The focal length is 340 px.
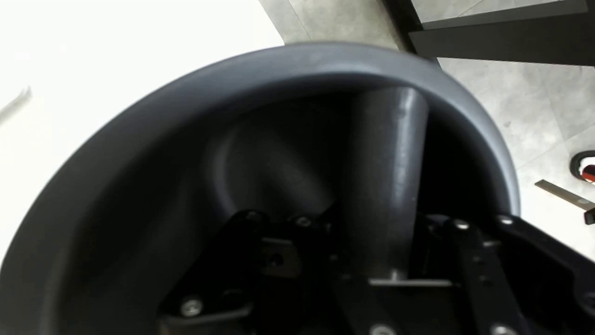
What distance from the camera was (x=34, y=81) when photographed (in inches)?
8.90

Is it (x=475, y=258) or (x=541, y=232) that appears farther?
(x=541, y=232)

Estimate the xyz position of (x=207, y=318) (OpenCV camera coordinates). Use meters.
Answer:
(-0.022, 0.035, 0.081)

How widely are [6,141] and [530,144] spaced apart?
1.516m

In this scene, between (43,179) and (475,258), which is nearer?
(475,258)

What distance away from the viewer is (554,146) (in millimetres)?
1313

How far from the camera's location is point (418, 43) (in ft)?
3.323

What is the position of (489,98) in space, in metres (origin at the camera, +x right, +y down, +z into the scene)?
(0.678, -0.251, 1.217)

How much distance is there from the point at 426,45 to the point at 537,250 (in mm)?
984

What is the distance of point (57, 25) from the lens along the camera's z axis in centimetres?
21.6

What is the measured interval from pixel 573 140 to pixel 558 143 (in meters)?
0.059

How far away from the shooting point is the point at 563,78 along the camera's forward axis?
4.027ft

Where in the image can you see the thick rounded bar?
[388,172]

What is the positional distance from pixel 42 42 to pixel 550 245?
28.9cm

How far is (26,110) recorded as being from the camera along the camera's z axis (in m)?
0.232

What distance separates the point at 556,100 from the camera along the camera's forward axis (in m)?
1.251

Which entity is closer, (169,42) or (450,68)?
(169,42)

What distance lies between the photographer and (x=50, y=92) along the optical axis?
0.229 m
